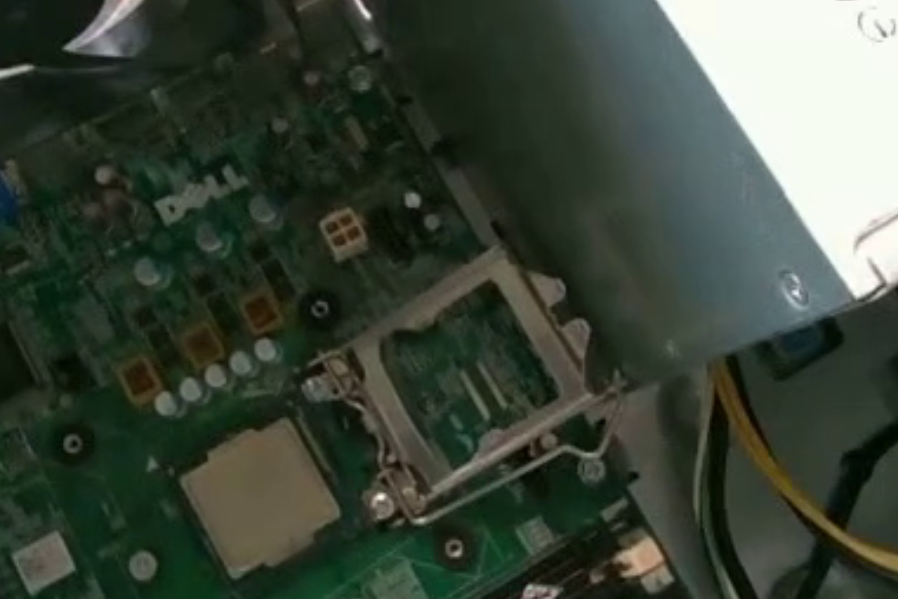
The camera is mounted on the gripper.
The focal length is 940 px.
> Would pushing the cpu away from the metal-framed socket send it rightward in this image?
no
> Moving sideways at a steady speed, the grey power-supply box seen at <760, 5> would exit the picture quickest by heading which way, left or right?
right
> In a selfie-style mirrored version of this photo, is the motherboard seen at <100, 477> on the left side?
no
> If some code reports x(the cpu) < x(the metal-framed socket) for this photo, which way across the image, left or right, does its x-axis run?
right
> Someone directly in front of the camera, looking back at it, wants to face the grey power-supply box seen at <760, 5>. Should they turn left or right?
left
